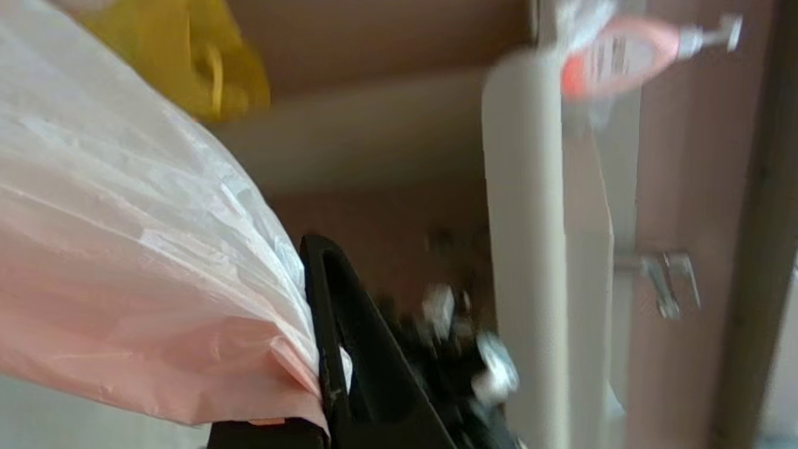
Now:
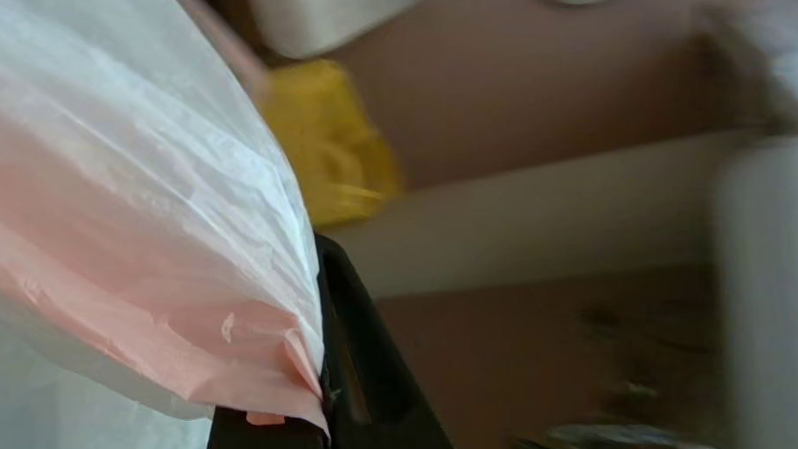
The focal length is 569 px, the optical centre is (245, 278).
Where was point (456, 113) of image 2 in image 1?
[326, 35]
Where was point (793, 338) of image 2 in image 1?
[530, 223]
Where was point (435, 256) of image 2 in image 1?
[289, 158]
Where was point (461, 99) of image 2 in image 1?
[331, 22]
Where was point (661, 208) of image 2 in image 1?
[466, 124]
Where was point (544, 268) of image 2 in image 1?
[376, 172]
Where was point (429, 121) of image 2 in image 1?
[303, 41]
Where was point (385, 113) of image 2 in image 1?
[265, 30]
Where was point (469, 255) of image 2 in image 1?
[317, 158]
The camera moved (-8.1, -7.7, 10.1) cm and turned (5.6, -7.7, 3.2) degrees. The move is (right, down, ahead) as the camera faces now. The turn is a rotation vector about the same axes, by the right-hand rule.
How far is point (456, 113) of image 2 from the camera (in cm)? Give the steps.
Same point in image 1: (326, 35)
Lens distortion: small
Corrected for the turn = (326, 35) rotated by (-5.6, 7.7, -3.2) degrees = (389, 87)
Shift in x = 389 - 456 = -67 px
Pixels from centre = 389 - 245 = 144 px
Depth = (focal length * move right - pixels from centre * move ahead) / shift = (569 * (-8.1) - 144 * 10.1) / (-67) = (-4608.9 - 1454.4) / (-67) = -6063.3 / (-67) = 90.5 cm
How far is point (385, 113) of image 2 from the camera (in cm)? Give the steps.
Same point in image 1: (265, 30)
Lens distortion: small
Corrected for the turn = (265, 30) rotated by (-5.6, 7.7, -3.2) degrees = (328, 88)
Shift in x = 328 - 385 = -57 px
Pixels from centre = 328 - 245 = 83 px
Depth = (focal length * move right - pixels from centre * move ahead) / shift = (569 * (-8.1) - 83 * 10.1) / (-57) = (-4608.9 - 838.3) / (-57) = -5447.2 / (-57) = 95.6 cm
